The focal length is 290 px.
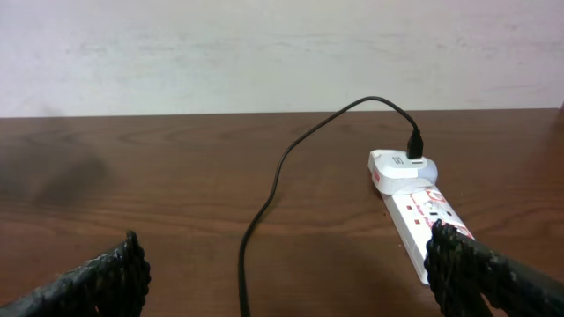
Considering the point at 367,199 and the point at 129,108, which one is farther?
the point at 129,108

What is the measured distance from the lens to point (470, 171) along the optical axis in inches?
16.28

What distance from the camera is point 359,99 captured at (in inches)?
22.46

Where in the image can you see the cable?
(265, 202)

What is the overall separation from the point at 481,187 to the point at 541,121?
11.93 inches

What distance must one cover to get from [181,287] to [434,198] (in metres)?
0.285

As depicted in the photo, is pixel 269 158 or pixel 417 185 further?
pixel 269 158

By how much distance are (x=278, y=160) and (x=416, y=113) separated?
0.338 m

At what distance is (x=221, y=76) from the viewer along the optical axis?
581mm

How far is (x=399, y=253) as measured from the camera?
0.968 feet

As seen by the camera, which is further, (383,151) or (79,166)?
(79,166)

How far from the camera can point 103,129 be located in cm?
57.9

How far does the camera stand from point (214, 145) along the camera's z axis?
19.94 inches

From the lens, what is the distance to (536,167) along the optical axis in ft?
1.367

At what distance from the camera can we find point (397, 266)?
0.924 ft

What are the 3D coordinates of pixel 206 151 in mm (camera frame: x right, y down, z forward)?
(-123, -9, 486)

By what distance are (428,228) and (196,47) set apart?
498 millimetres

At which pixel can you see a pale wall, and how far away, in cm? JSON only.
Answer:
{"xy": [265, 53], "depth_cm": 55.7}

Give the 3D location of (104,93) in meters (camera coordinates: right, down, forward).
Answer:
(-0.374, -0.135, 0.607)
